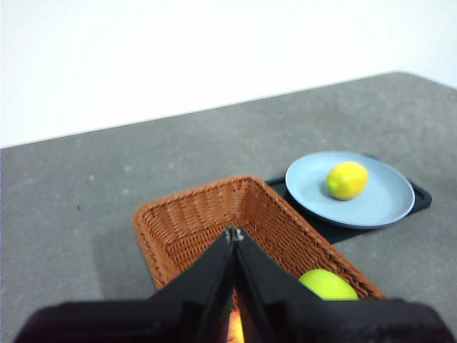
Q1. Left or right: which direction should I push the lemon to close its gap with the photo's centre line?
(a) right (b) left
A1. (b) left

Q2. With columns numbered from the left edge, is the column shift that would bring the lemon to the centre positive or negative?
(a) positive (b) negative
A2. (b) negative

